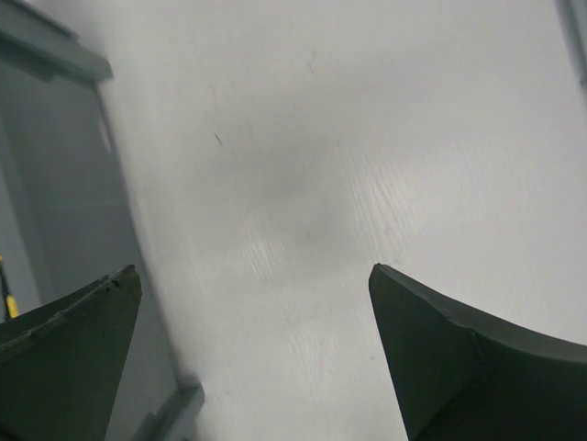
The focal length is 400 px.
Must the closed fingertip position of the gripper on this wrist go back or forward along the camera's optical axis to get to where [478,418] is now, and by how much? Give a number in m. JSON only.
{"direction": "back", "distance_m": 0.069}

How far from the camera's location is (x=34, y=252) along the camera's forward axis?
202 mm

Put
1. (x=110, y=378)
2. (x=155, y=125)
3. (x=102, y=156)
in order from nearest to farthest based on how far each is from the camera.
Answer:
1. (x=110, y=378)
2. (x=102, y=156)
3. (x=155, y=125)

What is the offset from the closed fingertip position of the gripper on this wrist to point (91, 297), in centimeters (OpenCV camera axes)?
(-4.1, 0.3, -4.6)

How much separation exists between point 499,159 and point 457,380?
30.0 cm

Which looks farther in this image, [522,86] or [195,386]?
[195,386]

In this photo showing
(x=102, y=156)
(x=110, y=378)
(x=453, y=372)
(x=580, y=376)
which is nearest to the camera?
(x=580, y=376)

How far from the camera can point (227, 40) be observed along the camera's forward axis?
34.4 centimetres

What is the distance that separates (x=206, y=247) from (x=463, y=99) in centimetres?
25.4

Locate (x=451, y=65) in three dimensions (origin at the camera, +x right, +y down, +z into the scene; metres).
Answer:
(0.130, -0.127, 0.338)

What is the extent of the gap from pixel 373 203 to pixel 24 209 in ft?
0.856

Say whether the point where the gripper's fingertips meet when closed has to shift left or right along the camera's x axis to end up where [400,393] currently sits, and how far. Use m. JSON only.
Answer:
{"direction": "right", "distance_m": 0.047}

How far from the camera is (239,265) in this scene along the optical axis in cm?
36.2

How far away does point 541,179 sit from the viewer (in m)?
0.343

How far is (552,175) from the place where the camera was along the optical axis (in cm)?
34.2

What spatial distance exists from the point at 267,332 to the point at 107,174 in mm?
201

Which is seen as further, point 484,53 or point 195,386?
point 195,386

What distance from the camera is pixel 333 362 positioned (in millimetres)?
367

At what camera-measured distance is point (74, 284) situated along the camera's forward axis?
0.797ft

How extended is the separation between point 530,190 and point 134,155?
345mm

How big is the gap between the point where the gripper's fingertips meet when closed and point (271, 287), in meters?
0.218

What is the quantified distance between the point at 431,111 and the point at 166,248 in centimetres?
26.2

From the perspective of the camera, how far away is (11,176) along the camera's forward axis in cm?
19.8

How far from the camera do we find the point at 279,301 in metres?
0.364

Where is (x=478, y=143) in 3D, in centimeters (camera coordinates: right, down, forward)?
(15.3, -6.4, 34.3)

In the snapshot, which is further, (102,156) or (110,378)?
(102,156)

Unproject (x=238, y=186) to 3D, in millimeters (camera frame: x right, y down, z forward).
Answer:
(-50, -31, 355)
